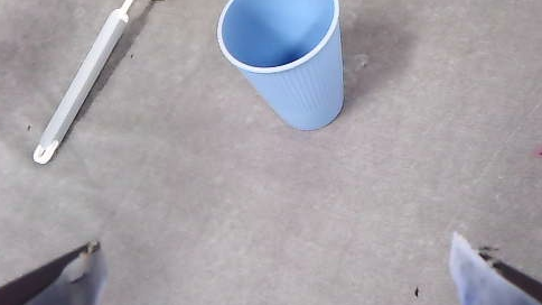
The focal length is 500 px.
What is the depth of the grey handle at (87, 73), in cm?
47.7
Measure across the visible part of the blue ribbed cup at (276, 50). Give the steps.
Physical size ≈ 7.5 cm
Endpoints: (224, 54), (340, 47)
Apparent size = √((340 - 224)² + (54 - 47)²) = 116 px
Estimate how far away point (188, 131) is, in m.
0.44
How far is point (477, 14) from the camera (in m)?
0.41
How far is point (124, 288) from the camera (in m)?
0.40
